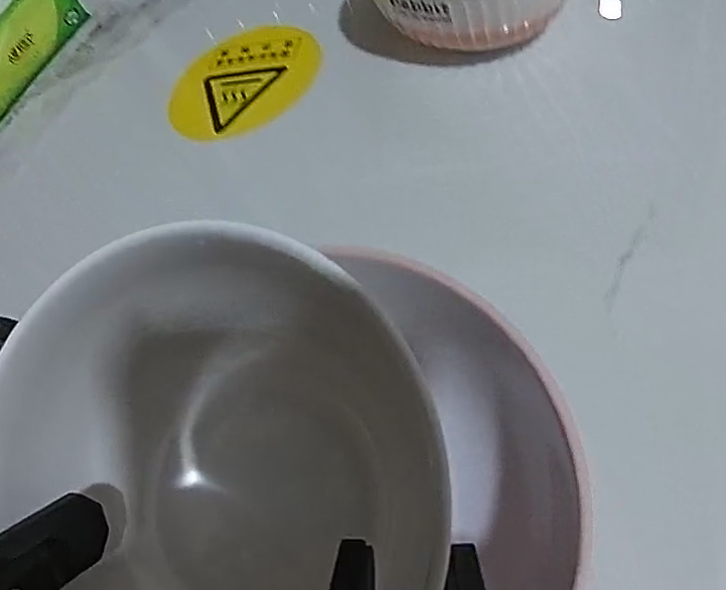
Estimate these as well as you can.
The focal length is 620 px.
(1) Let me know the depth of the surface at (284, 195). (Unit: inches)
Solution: Depth: 11.8 inches.
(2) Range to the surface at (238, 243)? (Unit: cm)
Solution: Looks like 13.0 centimetres.
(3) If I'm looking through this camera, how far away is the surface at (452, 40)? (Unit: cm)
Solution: Approximately 28.7 centimetres.
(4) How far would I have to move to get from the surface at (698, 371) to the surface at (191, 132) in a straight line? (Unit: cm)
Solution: 29.0 centimetres or so.
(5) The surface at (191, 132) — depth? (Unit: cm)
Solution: It's 34.4 centimetres away.
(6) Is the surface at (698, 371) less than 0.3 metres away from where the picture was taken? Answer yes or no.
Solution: yes
